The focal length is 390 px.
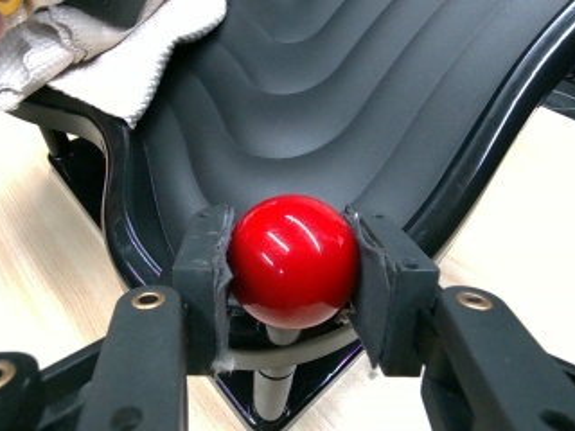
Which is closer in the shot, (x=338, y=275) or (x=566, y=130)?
(x=338, y=275)

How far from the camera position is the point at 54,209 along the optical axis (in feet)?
0.899

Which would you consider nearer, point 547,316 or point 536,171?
point 547,316

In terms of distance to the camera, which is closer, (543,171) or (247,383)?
(247,383)

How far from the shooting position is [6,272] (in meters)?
0.236

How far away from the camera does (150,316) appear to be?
0.206ft

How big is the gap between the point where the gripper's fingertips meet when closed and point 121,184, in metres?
0.089

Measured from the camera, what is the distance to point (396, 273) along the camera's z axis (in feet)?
0.249

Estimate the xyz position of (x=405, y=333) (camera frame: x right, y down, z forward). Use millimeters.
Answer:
(23, 23, 79)

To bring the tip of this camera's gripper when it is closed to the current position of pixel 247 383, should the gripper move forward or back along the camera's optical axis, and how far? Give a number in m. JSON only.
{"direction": "forward", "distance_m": 0.077}

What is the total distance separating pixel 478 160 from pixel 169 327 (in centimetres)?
11.0

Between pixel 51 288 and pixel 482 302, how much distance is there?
245mm

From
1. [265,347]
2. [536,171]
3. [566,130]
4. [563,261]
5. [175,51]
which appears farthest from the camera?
[566,130]

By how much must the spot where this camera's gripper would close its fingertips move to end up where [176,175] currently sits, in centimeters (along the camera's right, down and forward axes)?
(-4.9, -2.5, 6.2)

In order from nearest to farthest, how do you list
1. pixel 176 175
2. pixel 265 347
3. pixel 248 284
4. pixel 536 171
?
pixel 248 284
pixel 265 347
pixel 176 175
pixel 536 171

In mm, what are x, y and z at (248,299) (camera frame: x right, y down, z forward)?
(-9, 19, 90)

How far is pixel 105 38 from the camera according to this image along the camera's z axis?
18.5cm

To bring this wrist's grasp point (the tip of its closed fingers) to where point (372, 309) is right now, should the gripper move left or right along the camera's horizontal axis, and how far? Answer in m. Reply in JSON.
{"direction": "right", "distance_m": 0.019}

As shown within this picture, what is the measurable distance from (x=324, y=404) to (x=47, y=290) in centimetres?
17.8

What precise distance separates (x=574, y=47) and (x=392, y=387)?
169 millimetres

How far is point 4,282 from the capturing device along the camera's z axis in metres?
0.231

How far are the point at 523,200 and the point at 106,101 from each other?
307 mm

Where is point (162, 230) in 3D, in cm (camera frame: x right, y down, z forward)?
(-5.4, 0.7, 16.5)

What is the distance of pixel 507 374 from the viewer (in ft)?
0.184

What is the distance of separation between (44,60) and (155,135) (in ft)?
0.205

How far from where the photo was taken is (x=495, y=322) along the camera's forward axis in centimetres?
6.7

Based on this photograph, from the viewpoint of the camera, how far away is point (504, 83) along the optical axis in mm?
132
